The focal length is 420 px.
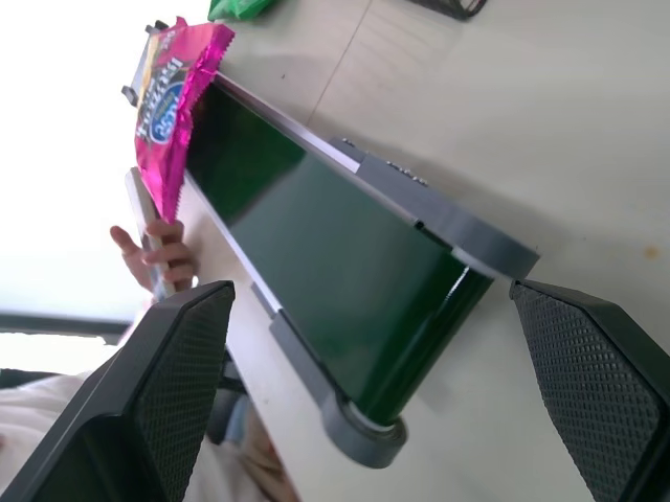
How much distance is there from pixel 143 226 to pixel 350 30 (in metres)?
0.296

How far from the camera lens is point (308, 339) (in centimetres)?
20.2

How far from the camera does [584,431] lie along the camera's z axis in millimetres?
73

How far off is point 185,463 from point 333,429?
11.7 centimetres

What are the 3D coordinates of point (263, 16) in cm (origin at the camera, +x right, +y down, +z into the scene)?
(-8.4, -29.5, 49.4)

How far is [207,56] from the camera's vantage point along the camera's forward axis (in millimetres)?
285

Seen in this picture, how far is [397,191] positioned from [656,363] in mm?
121

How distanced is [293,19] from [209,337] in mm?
446

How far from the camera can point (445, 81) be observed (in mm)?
266

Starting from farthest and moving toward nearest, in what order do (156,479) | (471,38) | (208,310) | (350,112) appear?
1. (350,112)
2. (471,38)
3. (208,310)
4. (156,479)

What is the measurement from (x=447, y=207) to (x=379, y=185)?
1.53 inches

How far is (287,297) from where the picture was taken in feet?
0.726

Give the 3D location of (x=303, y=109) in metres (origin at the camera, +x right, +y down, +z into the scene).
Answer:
(-0.028, -0.141, 0.390)

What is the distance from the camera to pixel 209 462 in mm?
590

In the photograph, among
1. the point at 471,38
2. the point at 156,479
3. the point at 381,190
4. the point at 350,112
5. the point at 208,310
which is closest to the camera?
the point at 156,479

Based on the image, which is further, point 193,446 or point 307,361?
point 307,361

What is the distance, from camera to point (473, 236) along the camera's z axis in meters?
0.145

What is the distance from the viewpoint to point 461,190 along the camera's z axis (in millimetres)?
239

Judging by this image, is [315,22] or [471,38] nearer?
[471,38]

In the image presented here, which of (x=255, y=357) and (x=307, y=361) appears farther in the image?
(x=255, y=357)

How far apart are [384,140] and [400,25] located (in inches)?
3.78

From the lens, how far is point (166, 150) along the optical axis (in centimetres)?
30.4

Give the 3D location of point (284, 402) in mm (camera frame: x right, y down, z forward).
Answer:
(-38, 115, 321)
